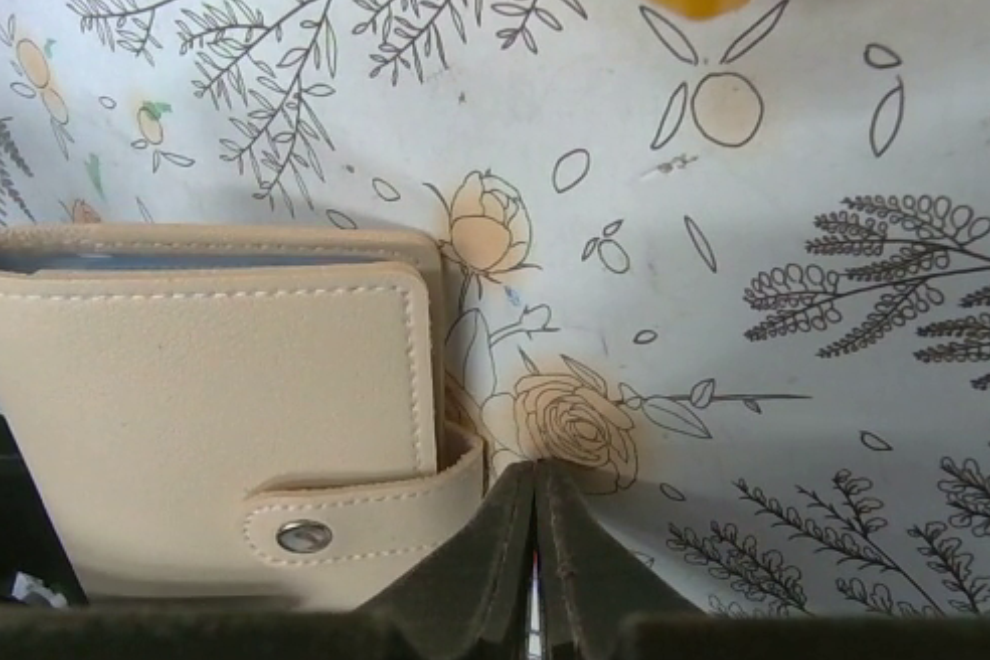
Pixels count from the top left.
Query: I'd like the distance from the camera to the card holder.
Result: 13.1 cm.
Query: Looking at the card holder, how wide is it?
Result: 7.5 cm.
